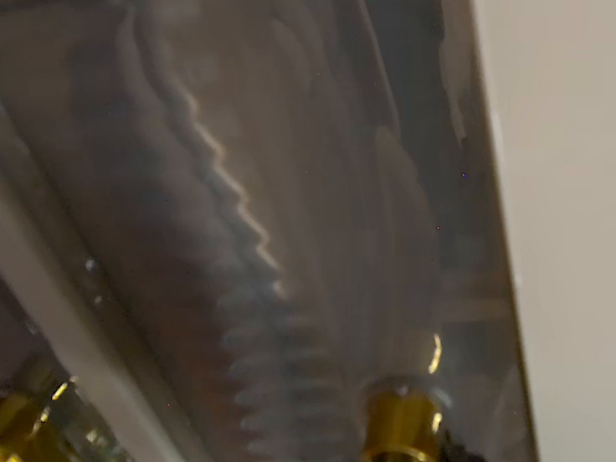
- depth excess of the spot at pixel (x=19, y=238) over the spot at pixel (x=575, y=222): 0.03 m
- the spot at pixel (x=537, y=420) distance from viewpoint: 0.08 m
- deeper of the spot at pixel (x=510, y=460) and the spot at pixel (x=533, y=304): The spot at pixel (x=510, y=460)
